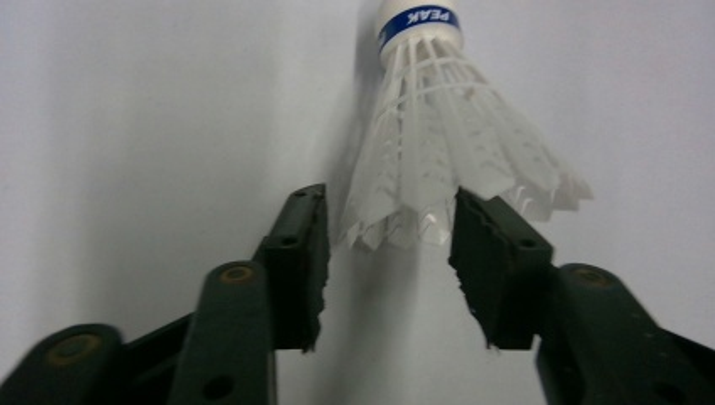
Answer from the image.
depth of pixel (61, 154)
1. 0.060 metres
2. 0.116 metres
2

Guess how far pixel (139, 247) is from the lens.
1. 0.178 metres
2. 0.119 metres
2

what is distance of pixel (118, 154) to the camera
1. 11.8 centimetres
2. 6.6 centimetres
1

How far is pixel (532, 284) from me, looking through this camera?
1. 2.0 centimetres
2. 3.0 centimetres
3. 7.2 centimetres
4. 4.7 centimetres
3

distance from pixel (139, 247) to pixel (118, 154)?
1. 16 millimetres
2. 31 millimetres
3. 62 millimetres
2

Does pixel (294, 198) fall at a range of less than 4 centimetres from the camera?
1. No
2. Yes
1

